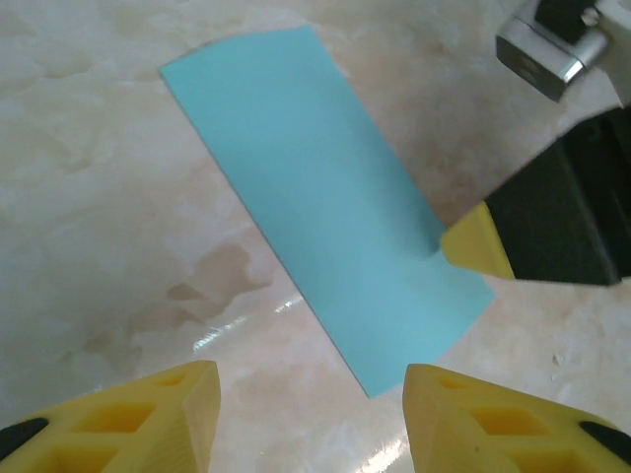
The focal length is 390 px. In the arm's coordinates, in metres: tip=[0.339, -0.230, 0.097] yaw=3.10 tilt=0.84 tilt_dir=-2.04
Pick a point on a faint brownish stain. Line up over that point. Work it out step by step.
Faint brownish stain: at (218, 277)
Spot straight below the gripper: (231, 368)
Error right in the image ≈ -0.009 m
Error up in the image ≈ 0.040 m
Image right, in the arm's axes = (cos(yaw), sin(yaw)) = (cos(3.10), sin(3.10)) = (-0.999, 0.042)
Image up, in the arm's axes = (-sin(yaw), cos(yaw)) = (-0.042, -0.999)
Move = error right × image right + error up × image up = -0.009 × (-0.999, 0.042) + 0.040 × (-0.042, -0.999) = (0.007, -0.040) m
New position = tip + move = (0.339, -0.230) + (0.007, -0.040) = (0.346, -0.270) m
Length of the move = √(0.007² + (-0.040)²) = 0.041 m
Lined up before the move (within 0.02 m)? 0.041 ≥ 0.02, so no
